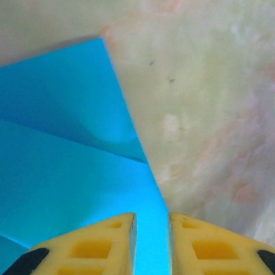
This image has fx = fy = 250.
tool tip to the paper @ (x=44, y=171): 4.3 cm
